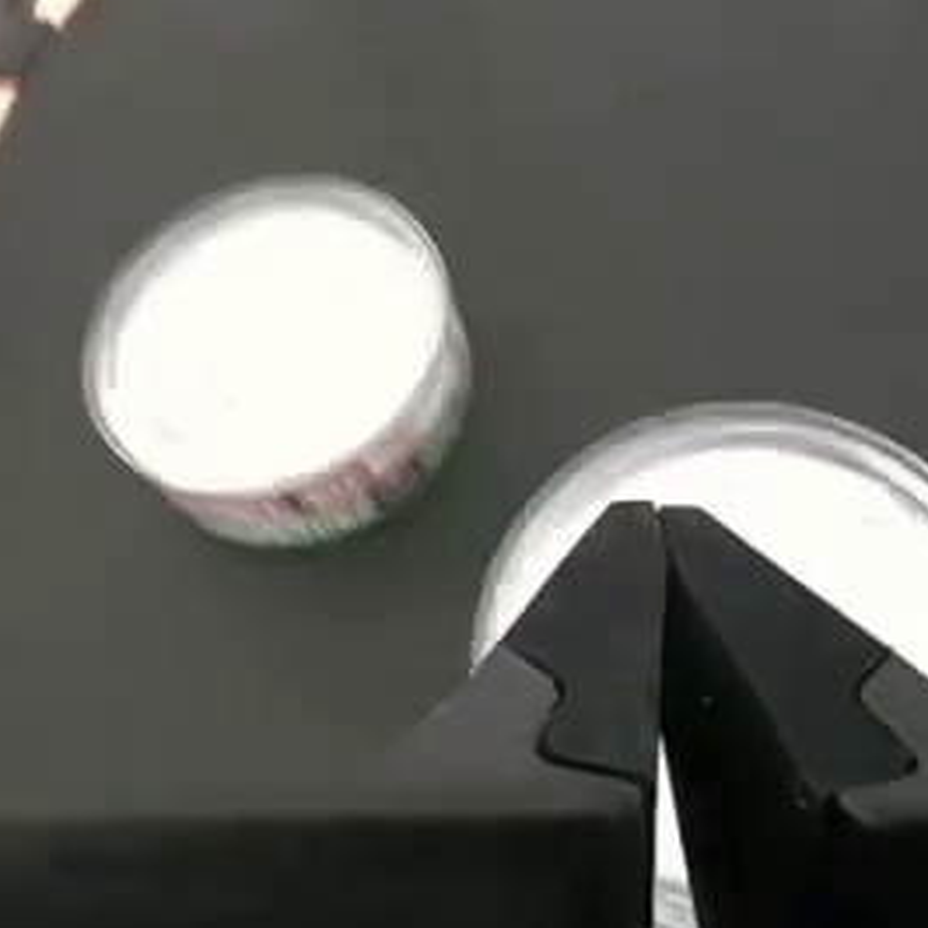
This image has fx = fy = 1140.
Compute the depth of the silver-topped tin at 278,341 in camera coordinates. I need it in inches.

10.2

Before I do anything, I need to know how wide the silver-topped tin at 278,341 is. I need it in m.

0.082

